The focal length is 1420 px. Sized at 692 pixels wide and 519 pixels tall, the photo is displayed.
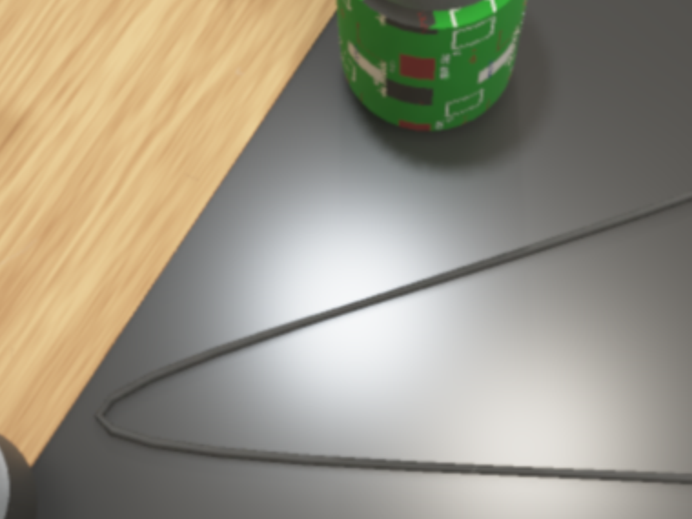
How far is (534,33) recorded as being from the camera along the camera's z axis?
1.848 feet

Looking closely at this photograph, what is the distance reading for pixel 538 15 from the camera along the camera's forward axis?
1.855 feet

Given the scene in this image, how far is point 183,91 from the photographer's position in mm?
560

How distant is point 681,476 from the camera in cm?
51.2

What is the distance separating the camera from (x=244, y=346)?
531 millimetres

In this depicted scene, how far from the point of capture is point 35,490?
519 mm
